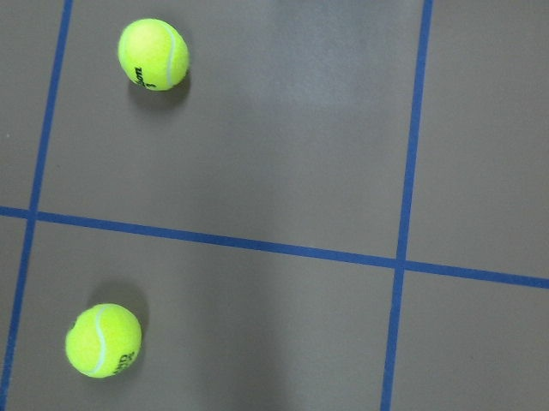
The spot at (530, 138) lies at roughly 0.417 m from the camera.
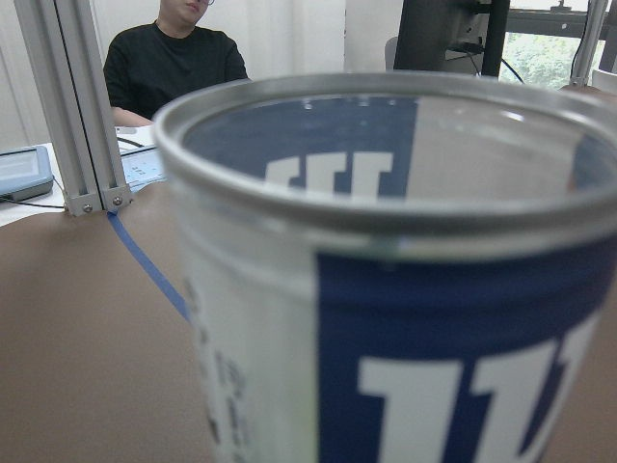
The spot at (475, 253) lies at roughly 0.127 m from the camera.
